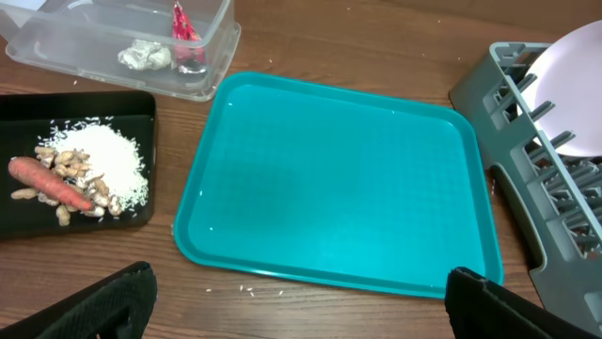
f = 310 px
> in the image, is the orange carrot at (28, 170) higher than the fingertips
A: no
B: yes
B
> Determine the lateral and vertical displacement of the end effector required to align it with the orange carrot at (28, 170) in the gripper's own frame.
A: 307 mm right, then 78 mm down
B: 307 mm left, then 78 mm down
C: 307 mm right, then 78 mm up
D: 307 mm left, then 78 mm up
B
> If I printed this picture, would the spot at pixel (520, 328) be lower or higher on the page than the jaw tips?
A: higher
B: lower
B
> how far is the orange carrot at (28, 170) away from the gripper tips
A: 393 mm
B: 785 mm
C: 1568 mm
A
